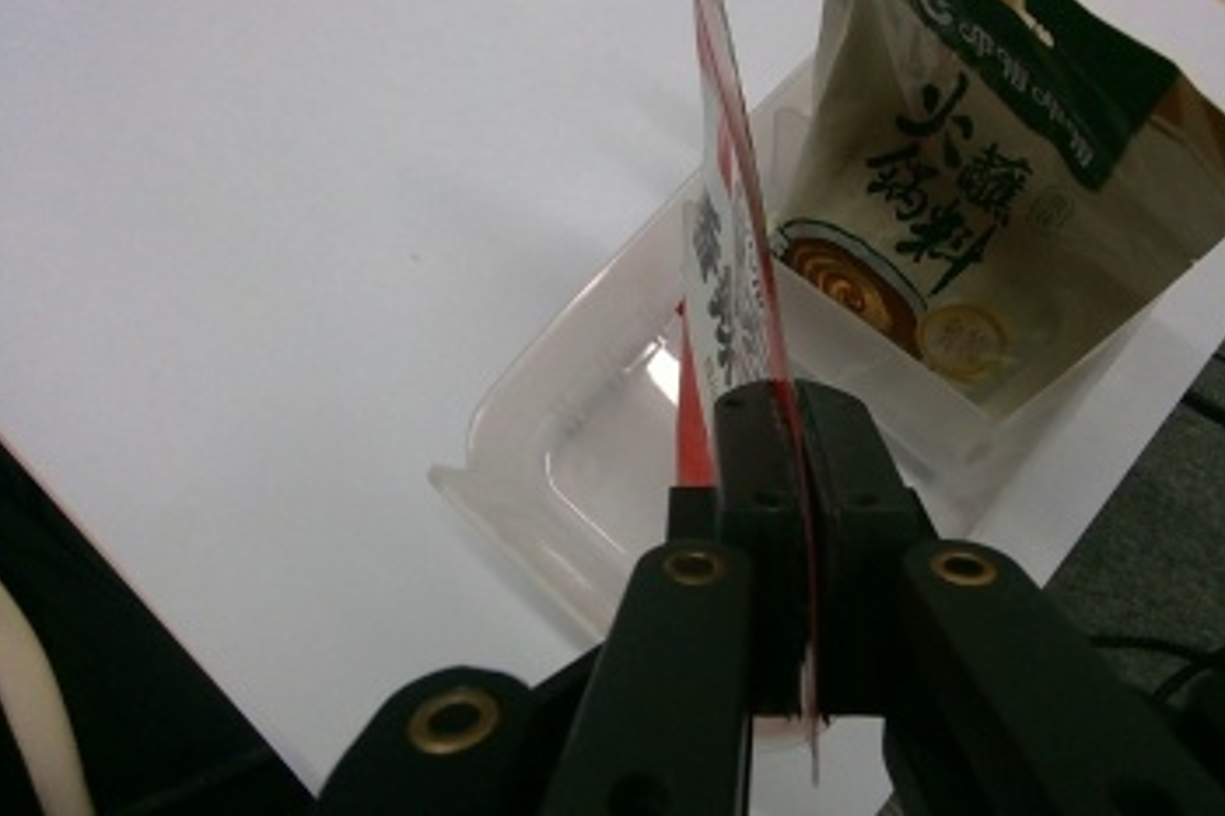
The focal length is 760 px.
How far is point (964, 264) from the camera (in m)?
0.228
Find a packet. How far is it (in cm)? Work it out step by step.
Position in the image: (1030, 176)
Endpoints: (820, 44), (1154, 298)
Apparent size = √((1154 − 820)² + (298 − 44)²) = 420 px
Physical size ≈ 11.9 cm
Distance = focal length × physical size ÷ apparent size = 760 × 11.9 ÷ 420 = 21.5 cm
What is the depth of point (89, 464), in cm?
30.5
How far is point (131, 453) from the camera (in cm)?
30.5
